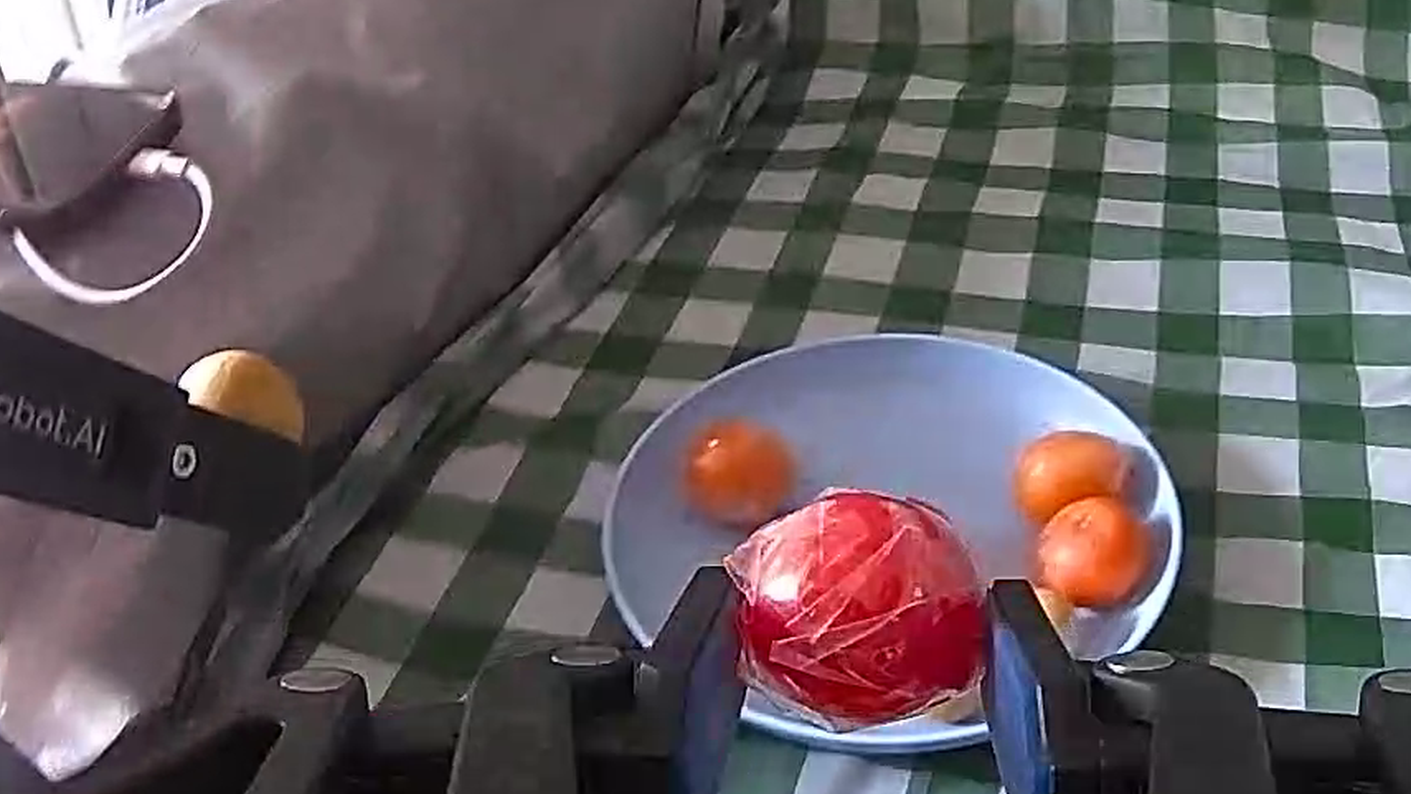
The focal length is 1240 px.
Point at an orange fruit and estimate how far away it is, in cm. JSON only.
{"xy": [1066, 463], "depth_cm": 43.0}
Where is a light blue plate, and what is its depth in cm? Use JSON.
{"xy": [929, 418], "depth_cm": 48.4}
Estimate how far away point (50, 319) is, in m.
0.335
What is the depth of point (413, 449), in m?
0.470
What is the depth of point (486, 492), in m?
0.467
